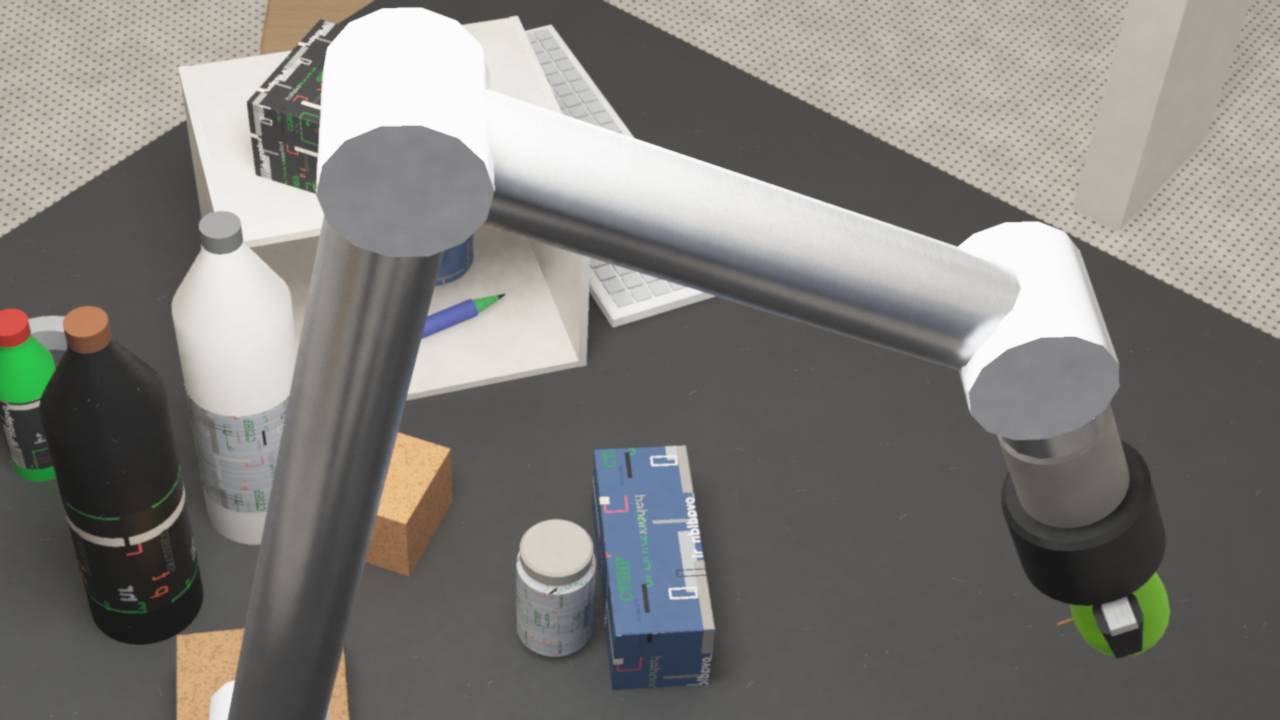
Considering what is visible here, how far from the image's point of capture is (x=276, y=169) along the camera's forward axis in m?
1.568

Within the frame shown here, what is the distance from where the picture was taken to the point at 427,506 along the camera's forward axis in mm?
1571

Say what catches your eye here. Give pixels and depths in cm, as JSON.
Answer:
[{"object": "box", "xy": [651, 568], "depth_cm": 150.3}, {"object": "bottle", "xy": [23, 396], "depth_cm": 155.8}]

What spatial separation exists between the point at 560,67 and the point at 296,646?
3.430 ft

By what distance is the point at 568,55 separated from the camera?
2.050 metres

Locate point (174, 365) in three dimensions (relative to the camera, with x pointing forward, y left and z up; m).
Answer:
(1.730, 0.413, -0.005)

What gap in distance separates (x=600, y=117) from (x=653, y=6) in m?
1.610

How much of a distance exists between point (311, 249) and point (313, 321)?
90.9 centimetres

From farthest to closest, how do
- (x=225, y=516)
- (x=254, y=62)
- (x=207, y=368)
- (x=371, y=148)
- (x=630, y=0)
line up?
(x=630, y=0), (x=254, y=62), (x=225, y=516), (x=207, y=368), (x=371, y=148)

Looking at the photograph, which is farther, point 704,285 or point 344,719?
point 344,719

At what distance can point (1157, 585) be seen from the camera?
1165mm

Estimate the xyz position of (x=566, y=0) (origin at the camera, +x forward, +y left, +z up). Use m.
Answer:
(2.142, 0.081, 0.395)

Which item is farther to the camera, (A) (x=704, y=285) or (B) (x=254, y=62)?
(B) (x=254, y=62)

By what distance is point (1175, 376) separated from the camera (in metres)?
1.777

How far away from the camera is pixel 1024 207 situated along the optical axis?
3.189 m

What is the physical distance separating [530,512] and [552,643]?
15.4cm

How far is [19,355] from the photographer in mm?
1541

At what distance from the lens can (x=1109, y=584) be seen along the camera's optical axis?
1099 millimetres
